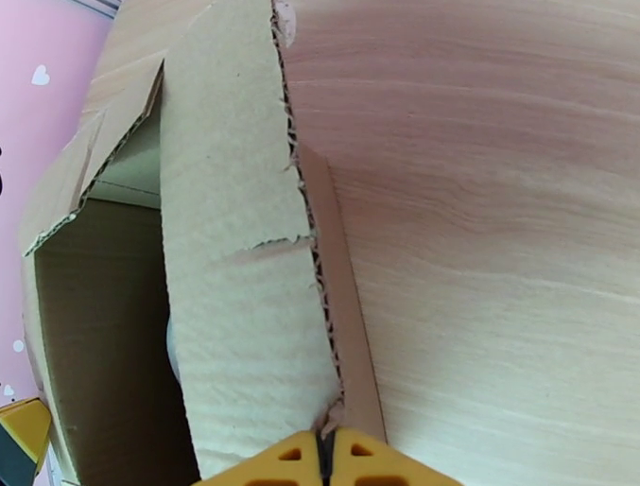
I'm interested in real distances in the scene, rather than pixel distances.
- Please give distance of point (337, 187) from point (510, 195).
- Roughly 12.1 cm
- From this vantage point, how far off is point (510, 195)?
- Roughly 22.4 cm
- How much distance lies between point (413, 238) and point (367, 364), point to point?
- Roughly 8.6 cm
